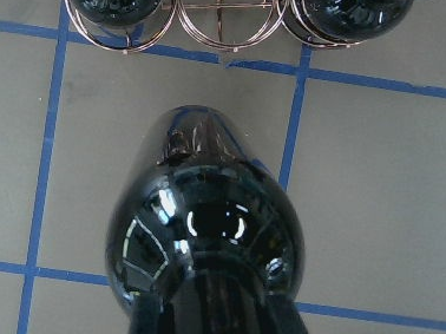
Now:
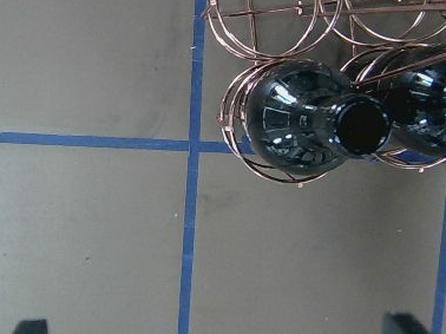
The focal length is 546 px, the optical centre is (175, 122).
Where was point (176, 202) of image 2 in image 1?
[41, 86]
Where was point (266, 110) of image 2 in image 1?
out of view
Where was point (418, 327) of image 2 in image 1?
on the gripper
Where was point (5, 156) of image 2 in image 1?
out of view
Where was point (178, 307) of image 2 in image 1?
[36, 187]
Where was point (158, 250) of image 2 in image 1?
[21, 131]
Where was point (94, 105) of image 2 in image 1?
out of view
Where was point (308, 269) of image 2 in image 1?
hidden
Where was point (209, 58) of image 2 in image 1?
out of view
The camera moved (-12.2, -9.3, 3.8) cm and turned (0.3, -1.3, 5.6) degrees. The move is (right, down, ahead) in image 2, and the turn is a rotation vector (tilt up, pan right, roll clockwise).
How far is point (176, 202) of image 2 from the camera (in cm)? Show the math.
Same point in image 1: (41, 86)
Lens distortion: small
Without the rotation = (41, 86) rotated by (-0.3, 1.3, -5.6) degrees = (51, 102)
Shift in x = 51 - 176 = -125 px
Pixels from centre = 51 - 175 = -124 px
Depth = (focal length · move right - pixels from centre · move ahead) / shift = (546 · (-12.2) - (-124) · 3.8) / (-125) = (-6661.2 - (-471.2)) / (-125) = -6190 / (-125) = 49.5 cm
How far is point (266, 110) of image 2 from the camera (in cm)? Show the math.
Same point in image 1: out of view, so can't triangulate
Depth by eye ≈ 32.3 cm
